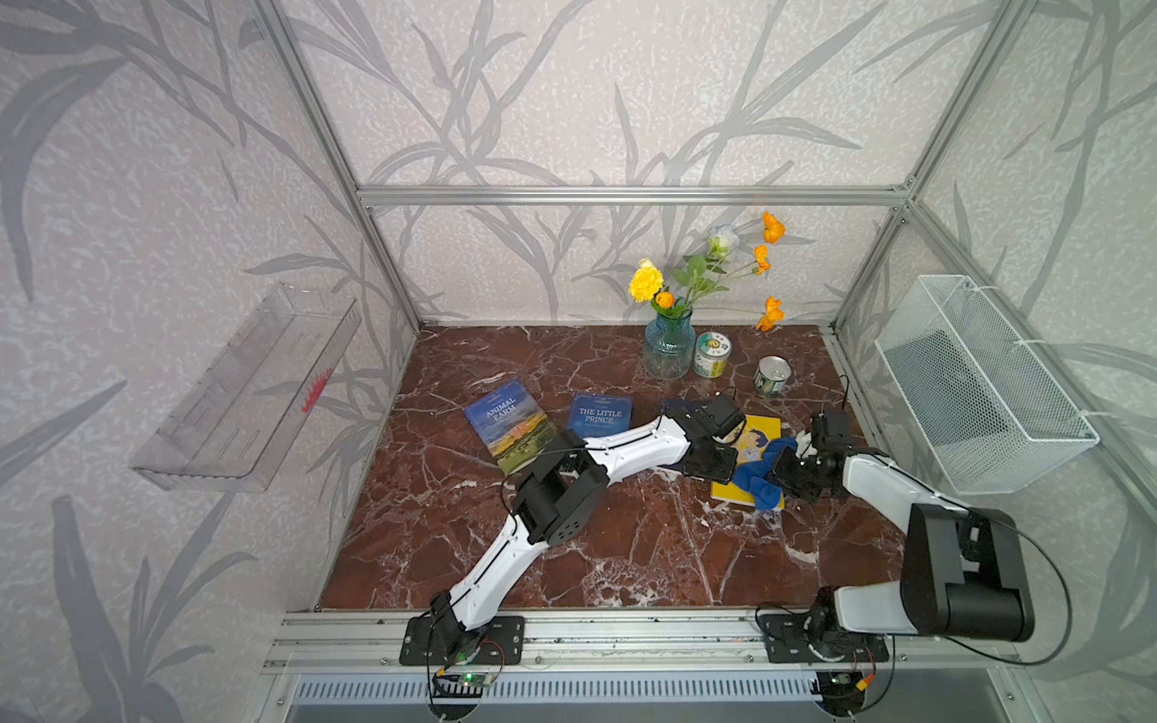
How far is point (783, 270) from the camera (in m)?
1.156
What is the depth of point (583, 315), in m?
1.256
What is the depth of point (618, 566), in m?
0.831
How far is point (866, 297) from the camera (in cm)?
115.9
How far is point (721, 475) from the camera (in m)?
0.823
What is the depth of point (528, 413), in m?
1.033
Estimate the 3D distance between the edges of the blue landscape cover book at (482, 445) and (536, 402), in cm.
15.4
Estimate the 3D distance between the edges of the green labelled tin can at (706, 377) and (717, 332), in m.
0.114
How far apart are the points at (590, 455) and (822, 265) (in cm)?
88.5
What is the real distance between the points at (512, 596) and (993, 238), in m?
1.074
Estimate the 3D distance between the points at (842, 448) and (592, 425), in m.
0.522
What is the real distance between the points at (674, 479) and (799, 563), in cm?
27.8
